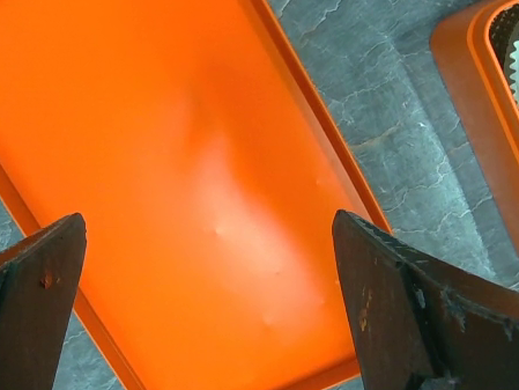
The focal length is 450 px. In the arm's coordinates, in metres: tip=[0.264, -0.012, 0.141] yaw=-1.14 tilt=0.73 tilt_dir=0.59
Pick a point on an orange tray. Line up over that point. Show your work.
Orange tray: pixel (118, 76)
Going straight down, the gripper lands at: (242, 163)
Gap right in the image ≈ -0.076 m
Gap up in the image ≈ 0.053 m
Image right, in the arm's axes = (cos(yaw), sin(yaw)) = (cos(-1.14), sin(-1.14)) = (0.418, -0.909)
Image up, in the arm's axes = (-sin(yaw), cos(yaw)) = (0.909, 0.418)
Move = gap right × image right + gap up × image up = -0.076 × (0.418, -0.909) + 0.053 × (0.909, 0.418) = (0.016, 0.091) m
Goal = tip + move = (0.264, -0.012) + (0.016, 0.091) = (0.280, 0.079) m
Length of the move = √(0.016² + 0.091²) = 0.092 m
Lined up before moving (within 0.02 m)? 0.092 ≥ 0.02, so no
